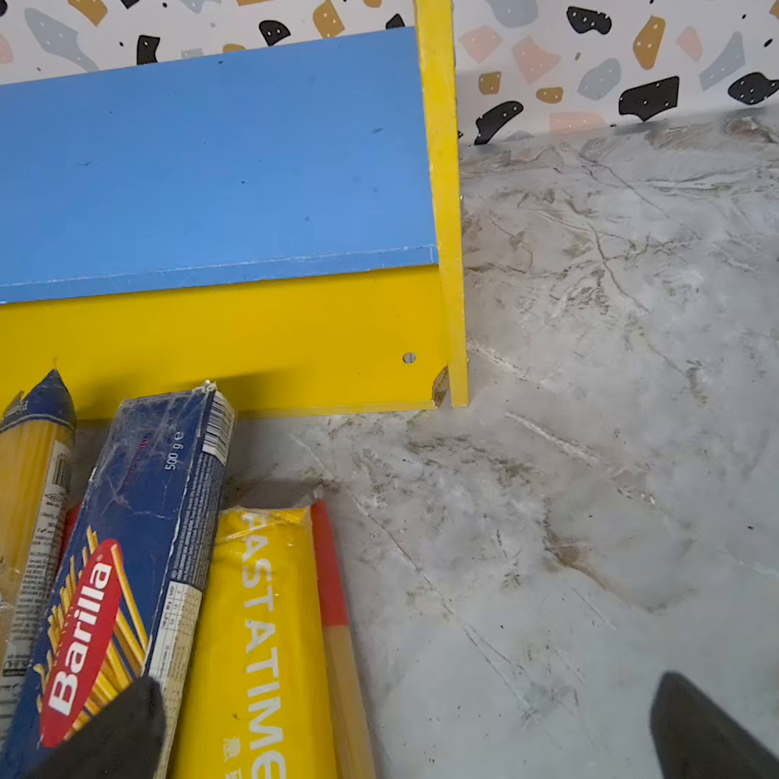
Question: Suppose the Barilla pack near <127, 595> was the goal and the gripper had been traveling to the left as the camera sees it. Has it overshot or stopped short?
Answer: stopped short

Question: Suppose another picture is butted against this photo's left edge. Is the Barilla pack near <127, 595> nearer that shared border than the opposite edge?
Answer: yes

Question: Suppose the blue board near <235, 167> moved straight down the image without any sideways drift. Would it end up in the right half of the frame?
Answer: no

